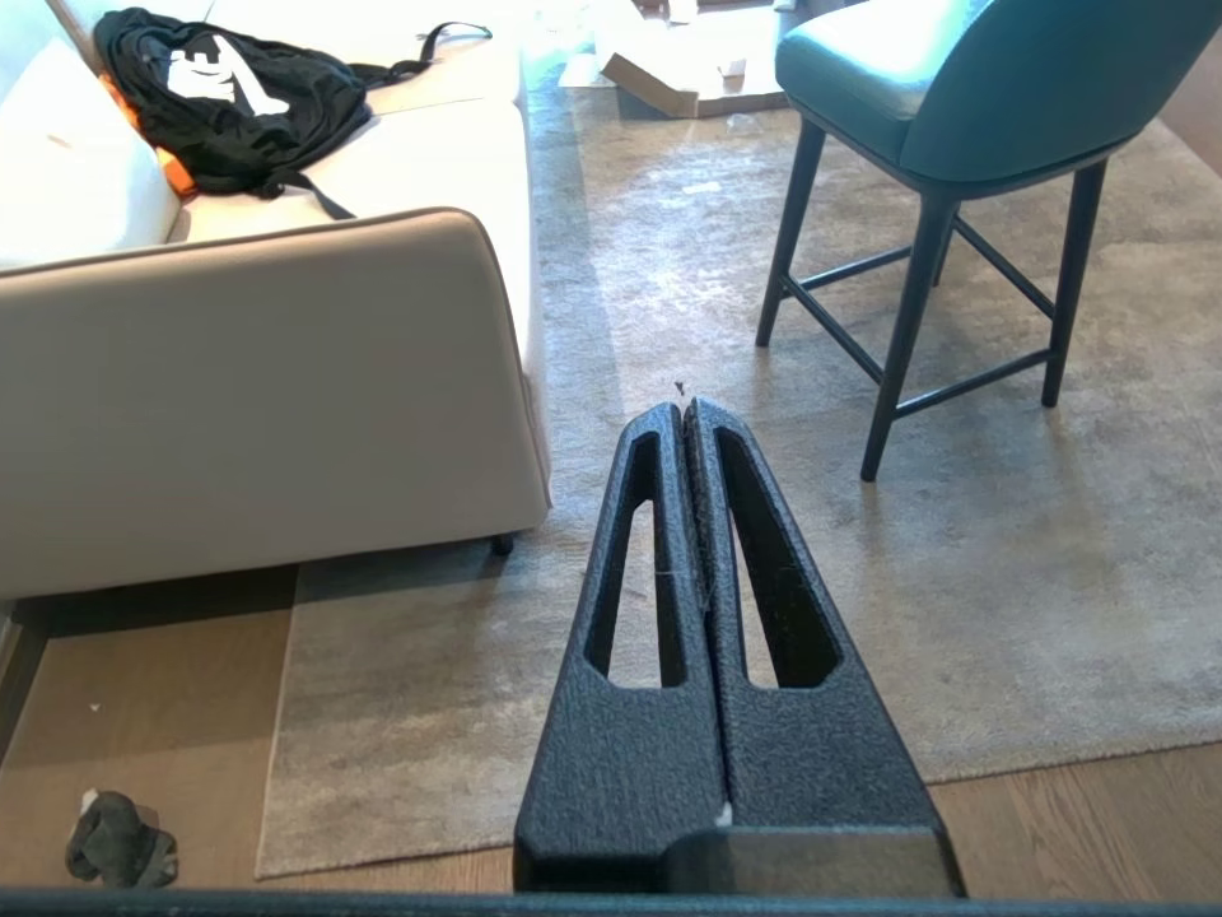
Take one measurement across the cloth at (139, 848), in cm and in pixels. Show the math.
True size: about 13.3 cm
Opposite edges: (75, 829), (178, 860)
Size in pixels = sqrt((178 - 75)^2 + (860 - 829)^2) = 108 px
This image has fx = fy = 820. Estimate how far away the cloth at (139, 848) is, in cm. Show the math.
Distance = focal length * true size / size in pixels = 820 * 13.3 / 108 = 101.0 cm
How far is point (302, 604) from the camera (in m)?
1.292
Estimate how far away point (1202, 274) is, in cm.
162.0
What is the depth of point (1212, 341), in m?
1.508
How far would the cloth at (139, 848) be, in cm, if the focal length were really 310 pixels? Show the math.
Distance = focal length * true size / size in pixels = 310 * 13.3 / 108 = 38.2 cm
